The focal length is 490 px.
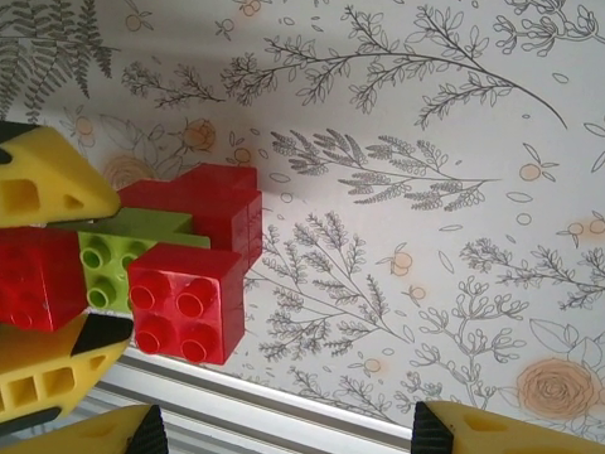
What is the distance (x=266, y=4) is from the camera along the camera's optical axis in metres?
0.23

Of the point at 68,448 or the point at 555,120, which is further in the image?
the point at 555,120

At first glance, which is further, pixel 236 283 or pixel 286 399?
pixel 286 399

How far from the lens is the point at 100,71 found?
0.27m

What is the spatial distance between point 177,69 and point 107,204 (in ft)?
0.39

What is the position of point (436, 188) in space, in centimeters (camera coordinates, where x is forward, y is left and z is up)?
(24.3, -6.5, 1.9)

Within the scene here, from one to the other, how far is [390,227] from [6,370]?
7.09 inches

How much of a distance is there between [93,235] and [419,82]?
0.15 m

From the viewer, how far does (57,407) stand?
17.6 cm

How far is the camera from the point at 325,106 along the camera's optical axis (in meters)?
0.24

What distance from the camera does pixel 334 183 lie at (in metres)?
0.26

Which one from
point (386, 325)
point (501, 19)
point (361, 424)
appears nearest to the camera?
point (501, 19)

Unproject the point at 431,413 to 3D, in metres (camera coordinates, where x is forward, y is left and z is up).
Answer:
(0.083, -0.022, -0.031)

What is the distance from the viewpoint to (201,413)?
336mm

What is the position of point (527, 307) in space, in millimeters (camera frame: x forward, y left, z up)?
(252, -114, -41)

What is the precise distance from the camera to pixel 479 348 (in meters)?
0.27

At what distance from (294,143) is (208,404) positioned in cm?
19.2

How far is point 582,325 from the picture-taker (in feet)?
0.81

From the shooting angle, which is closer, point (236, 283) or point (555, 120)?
point (236, 283)

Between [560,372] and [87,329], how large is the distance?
0.23 m

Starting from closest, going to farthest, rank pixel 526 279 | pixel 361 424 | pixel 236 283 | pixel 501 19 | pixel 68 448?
1. pixel 68 448
2. pixel 236 283
3. pixel 501 19
4. pixel 526 279
5. pixel 361 424

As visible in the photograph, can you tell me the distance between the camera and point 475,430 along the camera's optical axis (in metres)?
0.08

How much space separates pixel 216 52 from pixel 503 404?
0.800 feet
